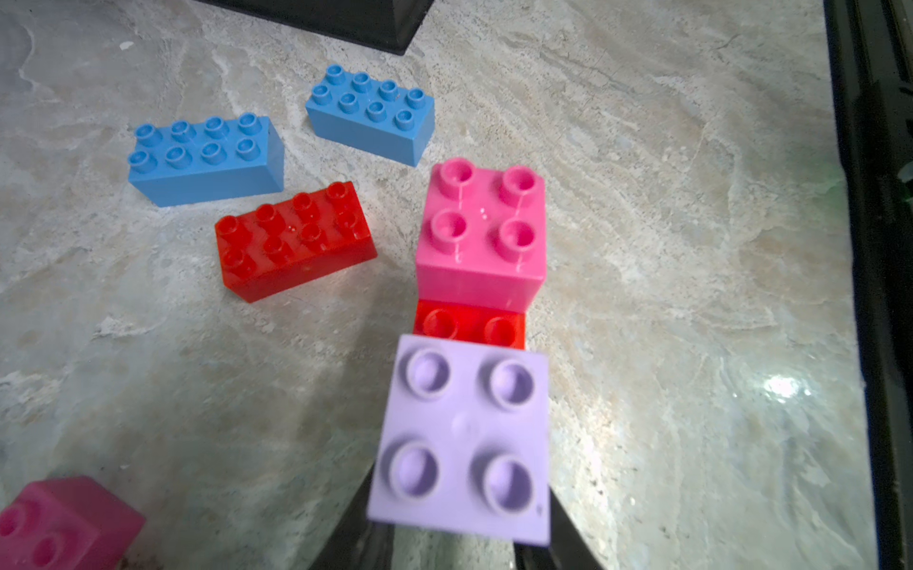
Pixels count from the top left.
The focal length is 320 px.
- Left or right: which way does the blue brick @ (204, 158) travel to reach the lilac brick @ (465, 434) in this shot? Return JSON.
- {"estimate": "right"}
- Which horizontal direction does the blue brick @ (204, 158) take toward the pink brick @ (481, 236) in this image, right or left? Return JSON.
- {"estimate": "right"}
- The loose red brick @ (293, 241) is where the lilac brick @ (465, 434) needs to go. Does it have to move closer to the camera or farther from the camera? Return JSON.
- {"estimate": "farther"}
